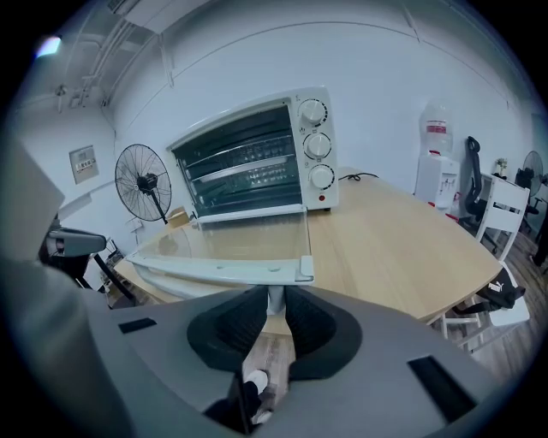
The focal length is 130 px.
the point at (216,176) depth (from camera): 32.4 centimetres.
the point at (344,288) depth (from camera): 13.6 centimetres.
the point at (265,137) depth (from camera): 26.3 centimetres.
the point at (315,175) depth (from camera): 24.4 centimetres.
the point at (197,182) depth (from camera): 34.5 centimetres.
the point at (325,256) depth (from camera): 19.1 centimetres.
